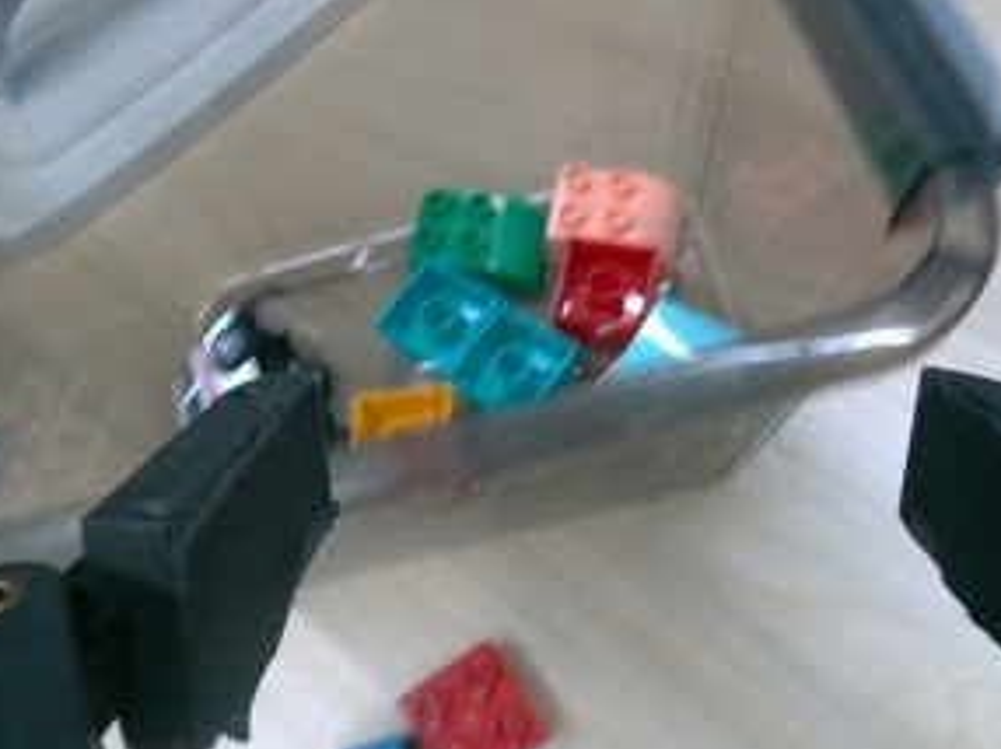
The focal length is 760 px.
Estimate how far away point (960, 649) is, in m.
0.22
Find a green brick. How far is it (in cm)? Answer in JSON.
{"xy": [481, 229], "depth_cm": 27.2}
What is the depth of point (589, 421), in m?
0.13
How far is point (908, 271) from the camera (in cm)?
13.8
